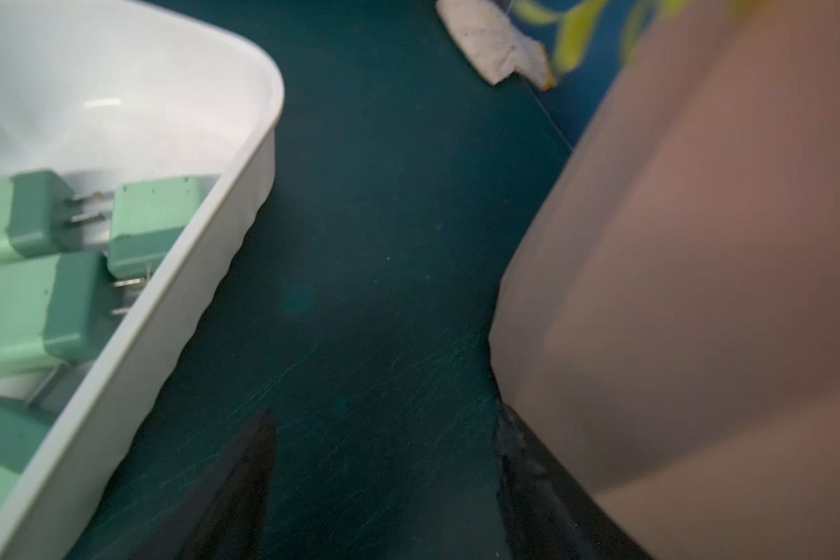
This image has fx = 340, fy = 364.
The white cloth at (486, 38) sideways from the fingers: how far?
right 10.1 centimeters

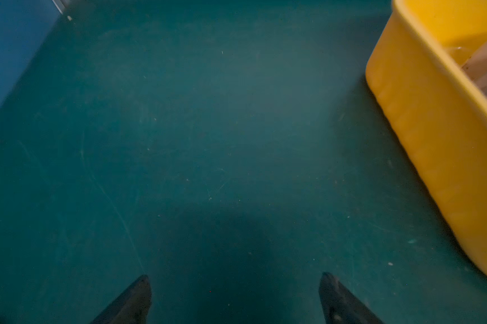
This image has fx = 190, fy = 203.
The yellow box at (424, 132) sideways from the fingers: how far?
right 14.4 centimeters

